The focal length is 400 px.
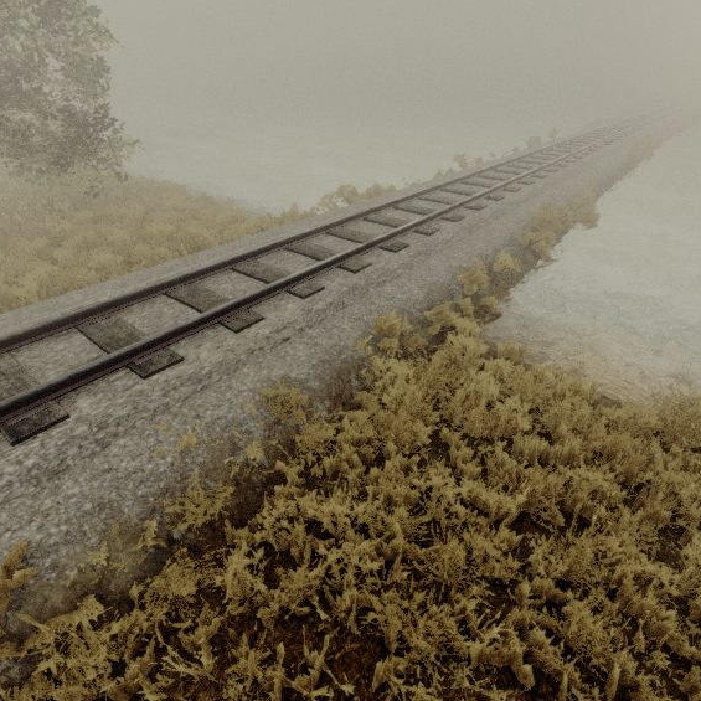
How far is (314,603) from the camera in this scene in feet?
10.8

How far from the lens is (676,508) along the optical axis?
12.7ft

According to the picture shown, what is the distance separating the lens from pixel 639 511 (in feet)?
13.0

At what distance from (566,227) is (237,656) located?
1323 cm

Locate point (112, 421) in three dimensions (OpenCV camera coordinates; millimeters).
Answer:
(-2680, 801, 4575)

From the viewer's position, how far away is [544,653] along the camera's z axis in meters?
3.11

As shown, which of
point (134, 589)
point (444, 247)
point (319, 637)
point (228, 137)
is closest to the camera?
point (134, 589)

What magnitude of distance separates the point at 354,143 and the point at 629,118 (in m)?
25.0

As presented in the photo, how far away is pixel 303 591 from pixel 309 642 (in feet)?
1.23

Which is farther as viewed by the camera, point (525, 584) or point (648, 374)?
point (648, 374)

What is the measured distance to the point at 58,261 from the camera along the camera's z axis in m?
9.33

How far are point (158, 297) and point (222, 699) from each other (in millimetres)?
5806

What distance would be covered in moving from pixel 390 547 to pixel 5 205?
1491cm

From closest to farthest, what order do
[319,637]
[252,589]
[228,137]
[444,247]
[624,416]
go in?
[319,637]
[252,589]
[624,416]
[444,247]
[228,137]

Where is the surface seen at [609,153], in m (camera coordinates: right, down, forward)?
(13.64, -10.35, 20.47)

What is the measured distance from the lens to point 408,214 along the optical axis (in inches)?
434

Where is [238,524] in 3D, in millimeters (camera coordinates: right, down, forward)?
(-1149, 1800, 4135)

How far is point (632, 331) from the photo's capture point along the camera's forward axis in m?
7.43

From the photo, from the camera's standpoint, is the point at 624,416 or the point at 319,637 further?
the point at 624,416

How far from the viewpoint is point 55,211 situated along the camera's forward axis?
36.4 feet

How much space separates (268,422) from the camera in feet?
15.7

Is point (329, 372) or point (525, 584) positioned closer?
point (525, 584)
